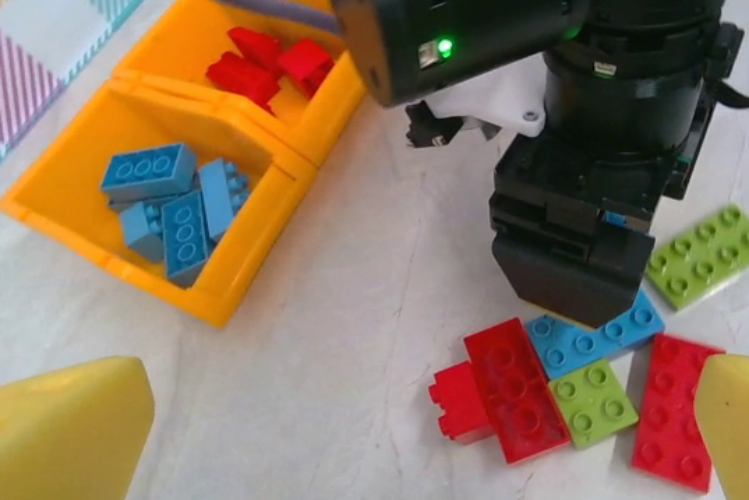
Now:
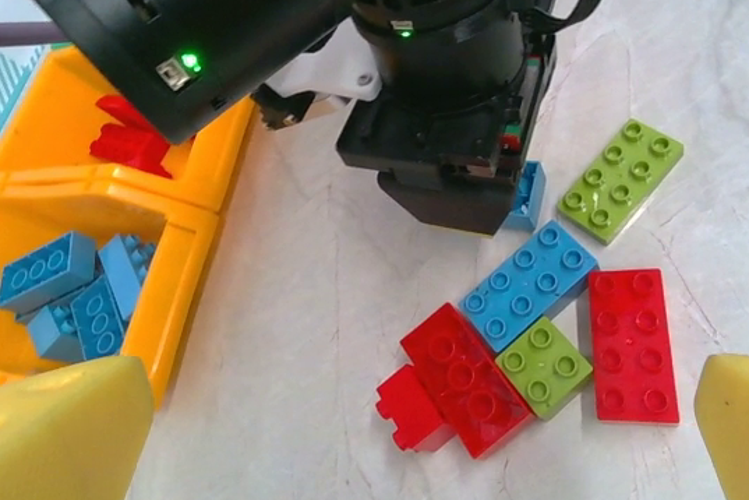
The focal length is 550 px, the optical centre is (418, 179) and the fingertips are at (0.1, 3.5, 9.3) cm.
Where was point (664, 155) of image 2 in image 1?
out of view
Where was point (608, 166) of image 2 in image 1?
[698, 241]
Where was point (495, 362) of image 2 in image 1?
[548, 385]
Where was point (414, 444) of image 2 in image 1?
[456, 433]
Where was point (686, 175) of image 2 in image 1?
out of view
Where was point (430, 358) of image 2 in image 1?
[488, 362]
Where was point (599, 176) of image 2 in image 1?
[687, 247]
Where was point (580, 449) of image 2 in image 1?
[603, 485]
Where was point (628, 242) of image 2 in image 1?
[698, 316]
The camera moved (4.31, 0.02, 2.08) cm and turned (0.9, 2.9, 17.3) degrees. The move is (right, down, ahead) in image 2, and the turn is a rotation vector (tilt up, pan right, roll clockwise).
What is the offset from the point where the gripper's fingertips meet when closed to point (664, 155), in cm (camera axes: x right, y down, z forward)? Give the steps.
Match in image 1: out of view, so can't triangulate
Depth by eye ≈ 27.3 cm
Right of the camera = (x - centre x) * depth / focal length = (664 - 418) * 27.3 / 550 = 12.2 cm
Down from the camera = (y - centre y) * depth / focal length = (155 - 179) * 27.3 / 550 = -1.2 cm
Offset = (right, down, depth) - fingertips = (12.2, -1.2, 27.3) - (0.1, 3.5, 9.3) = (12.1, -4.7, 18.0) cm
Is that point where the fingertips would close? no
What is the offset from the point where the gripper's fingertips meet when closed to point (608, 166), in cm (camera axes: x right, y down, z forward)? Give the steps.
Match in image 1: (698, 241)
Lens distortion: small
Corrected for the turn = (698, 241) rotated by (-0.9, -2.9, -17.3) degrees = (671, 168)
Shift in x = 671 - 608 = 63 px
Pixels from centre = 671 - 418 = 253 px
Depth = (focal length * move right - pixels from centre * move ahead) / shift = (550 * 4.31 - 253 * 2.08) / 63 = (2370.5 - 526.24) / 63 = 1844.26 / 63 = 29.3 cm
Right of the camera = (x - centre x) * depth / focal length = (608 - 418) * 29.3 / 550 = 10.1 cm
Down from the camera = (y - centre y) * depth / focal length = (166 - 179) * 29.3 / 550 = -0.7 cm
Offset = (right, down, depth) - fingertips = (10.1, -0.7, 29.3) - (0.1, 3.5, 9.3) = (10.0, -4.2, 20.0) cm
Is that point where the fingertips would close? no
